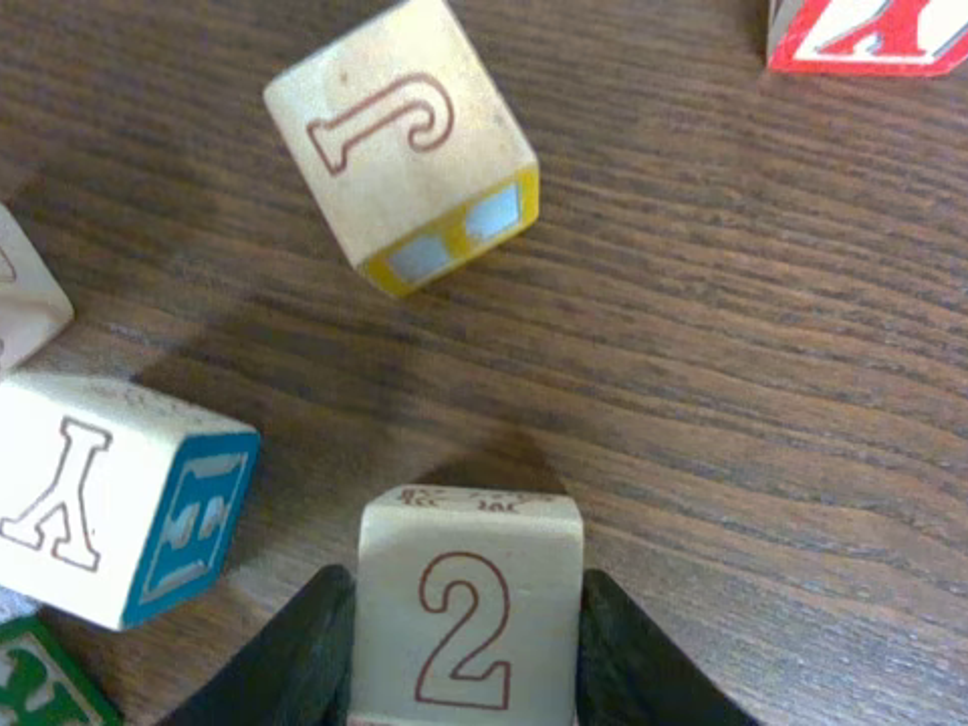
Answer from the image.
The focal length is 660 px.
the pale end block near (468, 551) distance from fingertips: 1.2 cm
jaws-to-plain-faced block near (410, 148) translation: 0.7 cm left / 6.0 cm up / 2.7 cm forward
